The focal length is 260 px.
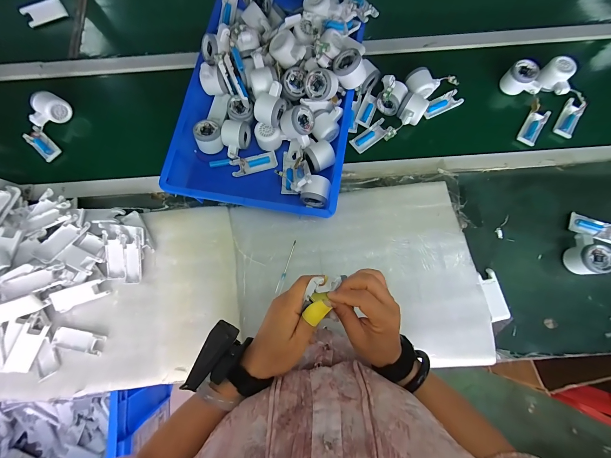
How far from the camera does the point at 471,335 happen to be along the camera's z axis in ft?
1.697

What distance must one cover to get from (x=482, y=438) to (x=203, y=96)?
76.3 cm

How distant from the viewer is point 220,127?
1.892 ft

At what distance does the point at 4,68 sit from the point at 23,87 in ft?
0.178

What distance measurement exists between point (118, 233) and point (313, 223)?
1.353 ft

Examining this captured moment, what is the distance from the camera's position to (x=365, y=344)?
0.995 feet

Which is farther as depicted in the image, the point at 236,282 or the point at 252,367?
the point at 236,282

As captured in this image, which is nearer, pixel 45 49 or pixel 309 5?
pixel 309 5

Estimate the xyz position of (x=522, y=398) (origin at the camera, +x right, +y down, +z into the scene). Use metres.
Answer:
(0.946, 0.742, 1.144)

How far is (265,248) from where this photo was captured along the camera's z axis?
0.576m

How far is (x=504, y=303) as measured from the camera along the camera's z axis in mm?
536

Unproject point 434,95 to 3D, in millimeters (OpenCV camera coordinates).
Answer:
(318, -329, 643)

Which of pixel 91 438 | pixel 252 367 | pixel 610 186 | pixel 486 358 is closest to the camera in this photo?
pixel 252 367

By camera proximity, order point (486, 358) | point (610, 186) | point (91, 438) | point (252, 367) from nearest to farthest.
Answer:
point (252, 367) → point (486, 358) → point (610, 186) → point (91, 438)

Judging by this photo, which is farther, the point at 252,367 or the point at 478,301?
the point at 478,301

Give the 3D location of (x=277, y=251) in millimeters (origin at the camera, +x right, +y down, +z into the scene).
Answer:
(-63, 48, 574)

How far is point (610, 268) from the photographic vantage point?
49.6cm

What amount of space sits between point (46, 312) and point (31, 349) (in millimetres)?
70

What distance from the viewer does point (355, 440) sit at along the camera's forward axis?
0.754ft

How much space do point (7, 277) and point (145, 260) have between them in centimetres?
22.9

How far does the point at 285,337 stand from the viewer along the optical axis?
28.3 centimetres

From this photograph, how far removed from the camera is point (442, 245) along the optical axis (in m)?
0.562

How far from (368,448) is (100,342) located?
1.838 ft
